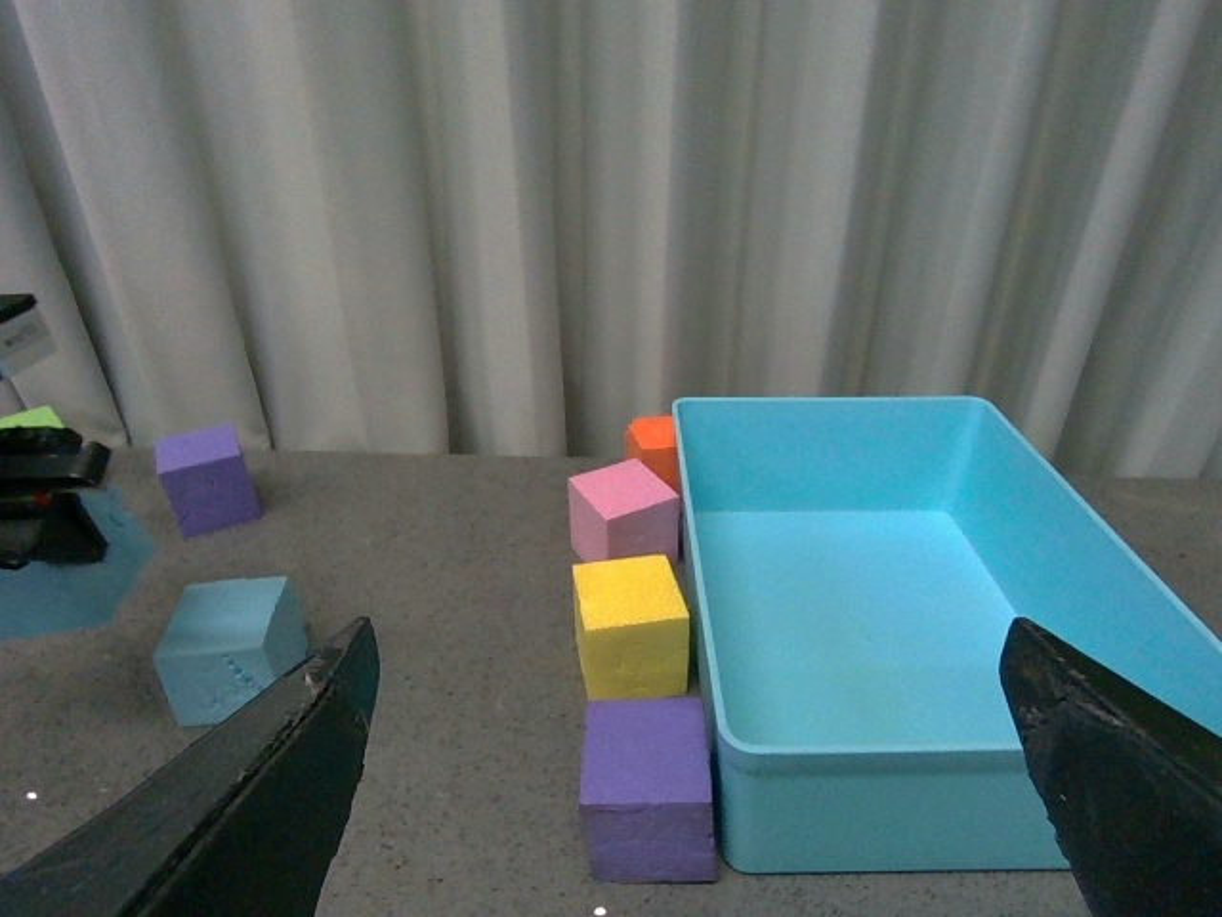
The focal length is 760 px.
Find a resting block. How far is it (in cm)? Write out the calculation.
Location: (230, 650)
Endpoints: (156, 665), (307, 630)
Size in pixels = sqrt((307 - 156)**2 + (665 - 630)**2) = 155 px
Physical size ~ 8.6 cm
Distance = focal length * physical size / size in pixels = 760 * 8.6 / 155 = 42.2 cm
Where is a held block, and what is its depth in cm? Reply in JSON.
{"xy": [73, 598], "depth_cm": 36.2}
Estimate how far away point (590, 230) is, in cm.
65.1
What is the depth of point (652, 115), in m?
0.586
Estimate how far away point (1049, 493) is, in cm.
48.1
